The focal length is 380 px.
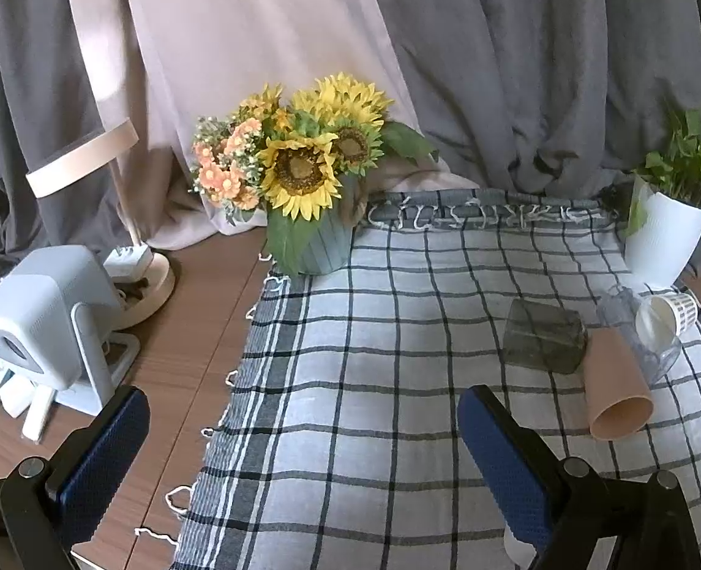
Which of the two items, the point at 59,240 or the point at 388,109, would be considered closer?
the point at 388,109

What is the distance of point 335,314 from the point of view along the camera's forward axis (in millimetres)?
504

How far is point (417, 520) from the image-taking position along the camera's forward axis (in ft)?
0.944

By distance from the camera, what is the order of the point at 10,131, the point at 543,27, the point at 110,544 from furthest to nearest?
1. the point at 10,131
2. the point at 543,27
3. the point at 110,544

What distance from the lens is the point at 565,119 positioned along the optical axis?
47.7 cm

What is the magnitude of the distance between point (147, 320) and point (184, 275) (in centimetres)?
11.7

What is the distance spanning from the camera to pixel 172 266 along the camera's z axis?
2.131 feet

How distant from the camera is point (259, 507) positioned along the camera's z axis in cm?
30.6

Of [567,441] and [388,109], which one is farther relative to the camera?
[388,109]

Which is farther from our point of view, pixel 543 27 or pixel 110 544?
pixel 543 27

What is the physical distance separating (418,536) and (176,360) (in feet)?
1.232

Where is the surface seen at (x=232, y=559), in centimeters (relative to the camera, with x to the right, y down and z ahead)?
(-9.8, 25.0, 26.2)

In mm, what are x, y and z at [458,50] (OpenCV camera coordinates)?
(163, -329, 446)

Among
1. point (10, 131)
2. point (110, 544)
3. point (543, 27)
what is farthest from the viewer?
point (10, 131)

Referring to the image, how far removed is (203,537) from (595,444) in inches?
15.91

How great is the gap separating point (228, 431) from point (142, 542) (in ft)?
0.531

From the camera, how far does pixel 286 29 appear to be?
1.539 feet

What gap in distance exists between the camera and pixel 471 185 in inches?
25.27

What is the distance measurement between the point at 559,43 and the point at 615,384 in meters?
0.475

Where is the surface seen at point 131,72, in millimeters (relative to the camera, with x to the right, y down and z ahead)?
(-361, -366, 486)

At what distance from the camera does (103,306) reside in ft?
1.294

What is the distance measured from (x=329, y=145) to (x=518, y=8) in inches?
14.60

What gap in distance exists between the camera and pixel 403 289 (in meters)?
0.528
